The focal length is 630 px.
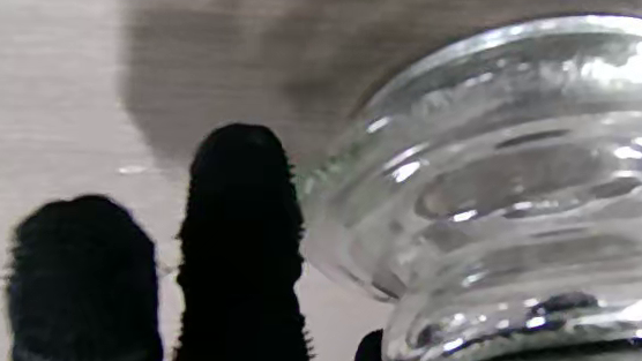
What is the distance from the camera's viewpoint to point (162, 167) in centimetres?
12.9

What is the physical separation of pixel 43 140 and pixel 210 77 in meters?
0.038

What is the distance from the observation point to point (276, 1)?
0.092m

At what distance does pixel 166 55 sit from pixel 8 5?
0.073 feet

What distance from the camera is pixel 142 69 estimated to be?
10.4 cm

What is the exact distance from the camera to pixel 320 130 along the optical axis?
0.117m

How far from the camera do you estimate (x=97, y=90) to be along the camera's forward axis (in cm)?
10.8

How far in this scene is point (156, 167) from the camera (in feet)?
0.423

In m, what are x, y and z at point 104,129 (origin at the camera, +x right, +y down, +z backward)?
(-0.039, -0.009, -0.117)

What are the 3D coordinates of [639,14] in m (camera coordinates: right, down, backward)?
(0.047, -0.024, -0.092)

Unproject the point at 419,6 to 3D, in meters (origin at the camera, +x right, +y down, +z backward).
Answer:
(0.014, -0.025, -0.092)

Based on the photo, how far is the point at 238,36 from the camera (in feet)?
0.320

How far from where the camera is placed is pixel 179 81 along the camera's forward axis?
0.106 m

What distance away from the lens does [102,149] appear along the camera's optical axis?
123mm
